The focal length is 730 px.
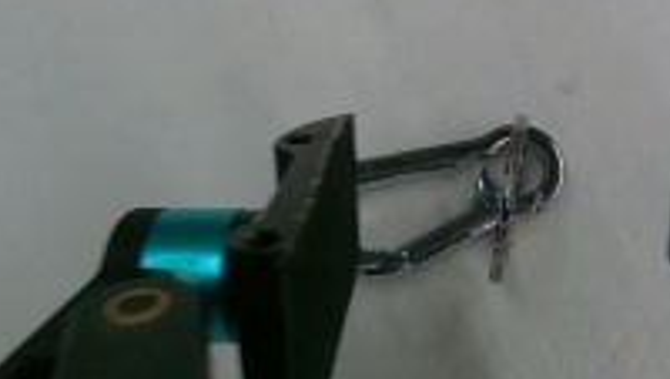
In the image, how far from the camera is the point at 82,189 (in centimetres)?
15.1

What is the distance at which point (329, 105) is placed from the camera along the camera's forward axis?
0.492ft

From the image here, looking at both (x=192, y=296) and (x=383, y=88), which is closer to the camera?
(x=192, y=296)

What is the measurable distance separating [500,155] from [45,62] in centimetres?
9.5

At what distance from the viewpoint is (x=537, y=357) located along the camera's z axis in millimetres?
134

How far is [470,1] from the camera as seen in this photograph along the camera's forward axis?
153 mm

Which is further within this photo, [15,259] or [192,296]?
[15,259]

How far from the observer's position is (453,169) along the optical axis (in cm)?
14.4

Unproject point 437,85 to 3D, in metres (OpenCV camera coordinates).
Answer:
(0.021, -0.022, 0.149)

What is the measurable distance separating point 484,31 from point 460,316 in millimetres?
59

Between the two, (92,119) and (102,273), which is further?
(92,119)

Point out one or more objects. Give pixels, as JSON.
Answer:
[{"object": "key ring", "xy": [453, 199]}]

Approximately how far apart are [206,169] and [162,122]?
0.014 meters

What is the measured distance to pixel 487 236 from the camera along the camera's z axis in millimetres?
140

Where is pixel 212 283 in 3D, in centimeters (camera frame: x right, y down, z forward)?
(-1.2, 1.0, 8.0)

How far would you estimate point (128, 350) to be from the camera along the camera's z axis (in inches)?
2.63

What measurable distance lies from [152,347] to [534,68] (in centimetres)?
10.6

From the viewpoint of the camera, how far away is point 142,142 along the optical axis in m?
0.152
